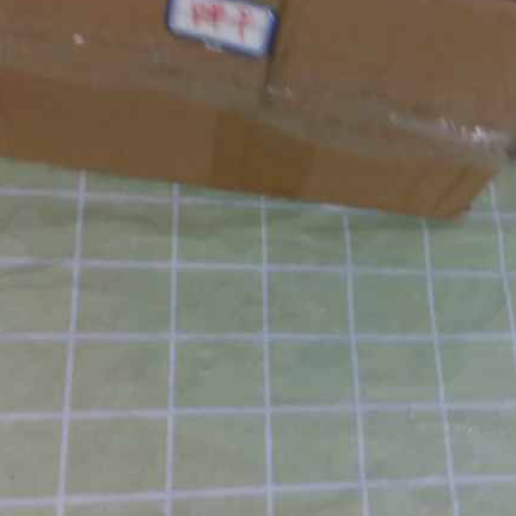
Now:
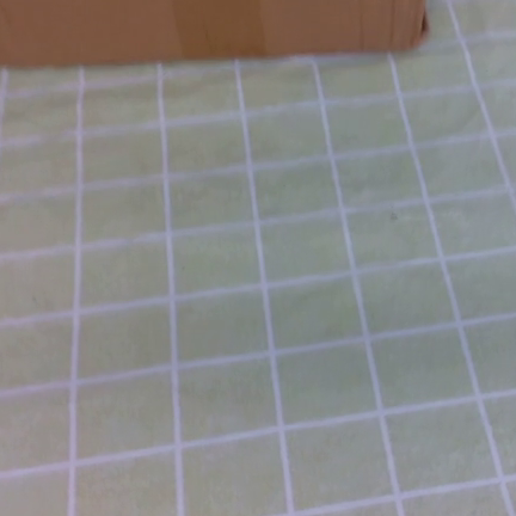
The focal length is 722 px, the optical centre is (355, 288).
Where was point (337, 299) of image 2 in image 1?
out of view
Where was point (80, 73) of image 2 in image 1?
[81, 179]
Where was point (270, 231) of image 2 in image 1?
[281, 422]
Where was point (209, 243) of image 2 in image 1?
[214, 428]
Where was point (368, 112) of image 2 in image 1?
[395, 287]
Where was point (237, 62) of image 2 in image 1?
[262, 199]
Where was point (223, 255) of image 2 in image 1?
[228, 446]
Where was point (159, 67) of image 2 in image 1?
[175, 189]
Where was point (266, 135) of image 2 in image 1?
[287, 298]
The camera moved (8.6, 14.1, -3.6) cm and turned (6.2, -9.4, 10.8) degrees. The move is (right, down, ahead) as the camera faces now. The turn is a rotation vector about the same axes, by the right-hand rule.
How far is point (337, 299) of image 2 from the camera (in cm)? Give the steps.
Same point in image 1: out of view, so can't triangulate
Estimated depth ≈ 37.9 cm
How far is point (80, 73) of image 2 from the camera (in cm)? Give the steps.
Same point in image 1: (81, 179)
Lens distortion: small
Corrected for the turn = (81, 179) rotated by (-6.2, 9.4, -10.8) degrees = (203, 300)
Parallax in y = 300 - 73 = 227 px
Pixels from centre = 300 - 288 = 12 px
Depth = (focal length * move down - pixels from centre * move ahead) / parallax = (722 * 14.1 - 12 * (-3.6)) / 227 = (10180.2 - (-43.2)) / 227 = 10223.4 / 227 = 45.0 cm
